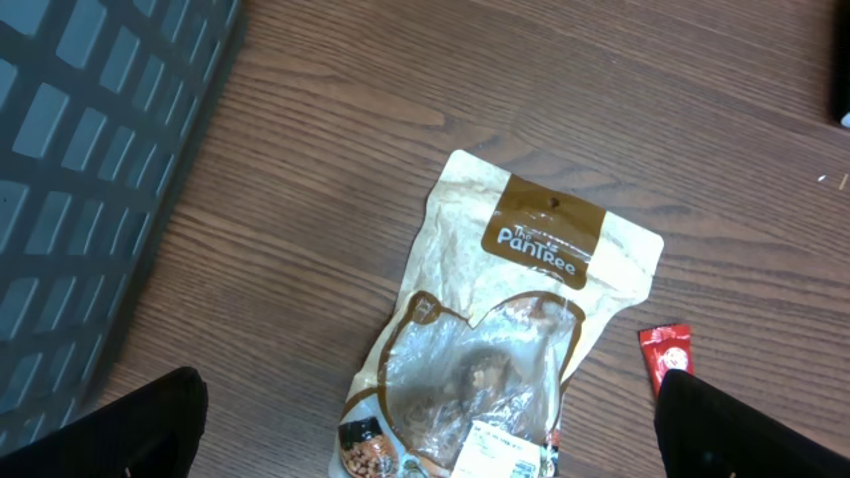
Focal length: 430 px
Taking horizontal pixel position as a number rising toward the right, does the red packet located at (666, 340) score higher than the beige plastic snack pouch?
Yes

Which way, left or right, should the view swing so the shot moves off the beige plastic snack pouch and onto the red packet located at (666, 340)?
Right

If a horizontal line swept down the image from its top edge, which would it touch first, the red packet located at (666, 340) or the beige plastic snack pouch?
The beige plastic snack pouch

